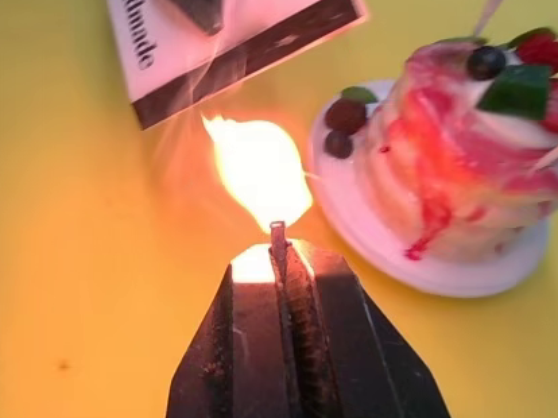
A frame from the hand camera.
- Estimate how far from the lens the spot at pixel x=437, y=126 is. Answer in centimetres.
- By my estimate, the spot at pixel x=437, y=126 is 21 cm from the camera.
- Estimate the camera's range to the spot at pixel x=438, y=159. Answer in centimetres.
- The range from the camera to the spot at pixel x=438, y=159 is 21 cm.
- What's the as-the-crow-flies distance from the spot at pixel x=120, y=247 to the spot at pixel x=438, y=159, in centimetres?
- Measured point to point, the spot at pixel x=120, y=247 and the spot at pixel x=438, y=159 are 13 cm apart.
- 34 cm: is the spot at pixel x=453, y=89 farther than that from the camera?
- no
- Estimate the distance between the camera and the spot at pixel x=65, y=166. Answer in centimetres.
- The range from the camera to the spot at pixel x=65, y=166 is 22 cm.
